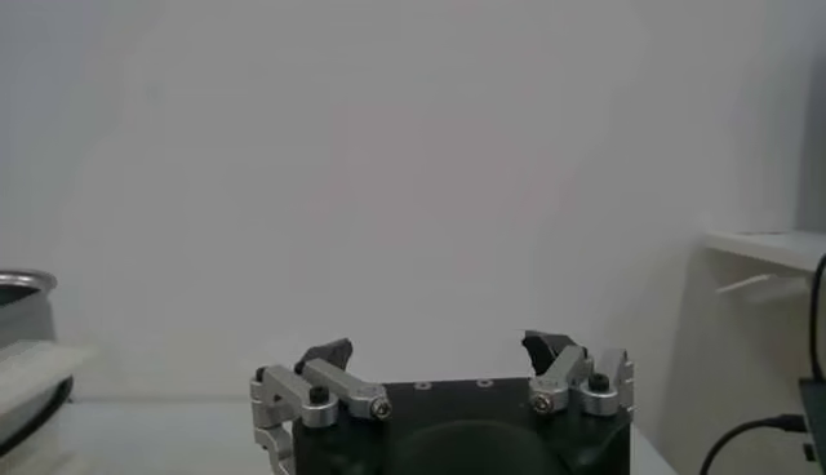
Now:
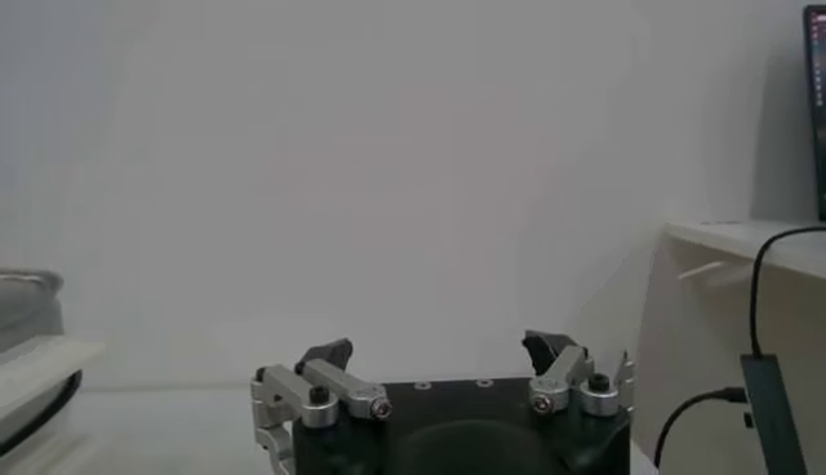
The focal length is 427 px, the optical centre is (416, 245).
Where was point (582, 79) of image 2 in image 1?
[612, 80]
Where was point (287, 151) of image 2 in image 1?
[301, 154]
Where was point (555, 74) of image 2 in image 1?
[584, 75]
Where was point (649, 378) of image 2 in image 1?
[684, 401]
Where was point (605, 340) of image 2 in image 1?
[636, 358]
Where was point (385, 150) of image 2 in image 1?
[403, 153]
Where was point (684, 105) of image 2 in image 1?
[722, 108]
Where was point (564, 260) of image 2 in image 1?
[592, 271]
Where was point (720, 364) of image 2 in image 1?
[767, 388]
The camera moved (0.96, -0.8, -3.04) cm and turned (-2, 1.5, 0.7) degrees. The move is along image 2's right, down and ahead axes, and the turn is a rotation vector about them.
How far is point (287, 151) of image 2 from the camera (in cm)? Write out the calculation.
Match in image 1: (301, 154)
Lens distortion: small
Without the rotation = (301, 154) rotated by (2, -1.5, -0.7) degrees = (287, 139)
Disparity in y = 139 − 151 = -12 px
Pixels from centre = 139 − 245 = -106 px
Depth = (focal length × move down − pixels from centre × move ahead) / disparity = (427 × (-0.8) − (-106) × (-3.04)) / (-12) = (-341.6 − 322.24) / (-12) = -663.84 / (-12) = 55.3 cm
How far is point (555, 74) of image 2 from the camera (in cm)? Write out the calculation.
Match in image 1: (584, 75)
Lens distortion: small
Without the rotation = (584, 75) rotated by (2, -1.5, -0.7) degrees = (571, 57)
Disparity in y = 57 − 74 = -17 px
Pixels from centre = 57 − 245 = -188 px
Depth = (focal length × move down − pixels from centre × move ahead) / disparity = (427 × (-0.8) − (-188) × (-3.04)) / (-17) = (-341.6 − 571.52) / (-17) = -913.12 / (-17) = 53.7 cm
